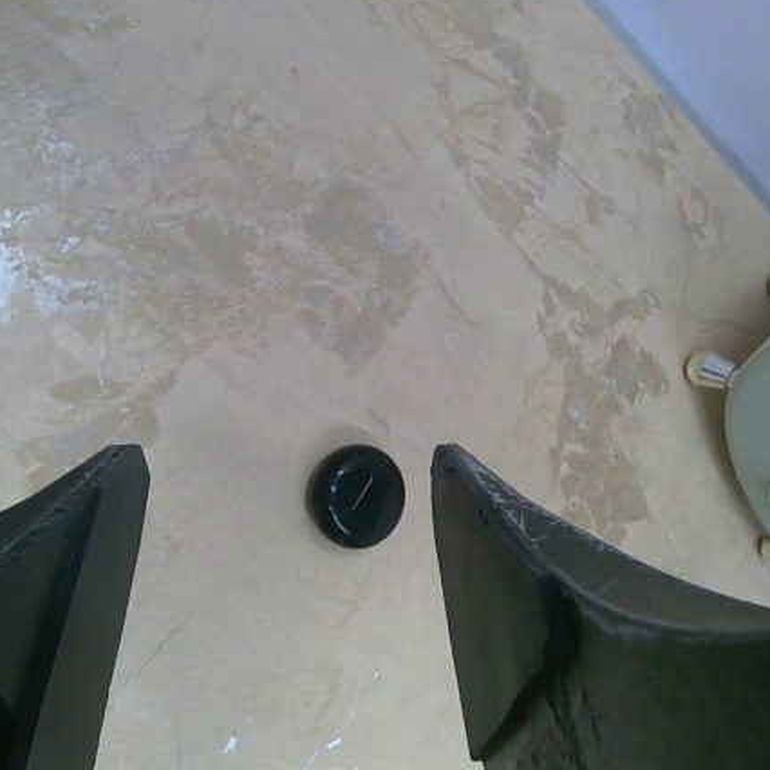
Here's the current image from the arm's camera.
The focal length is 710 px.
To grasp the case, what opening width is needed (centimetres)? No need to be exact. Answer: ~5 cm.
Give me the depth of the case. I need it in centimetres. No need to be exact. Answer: ~33 cm.
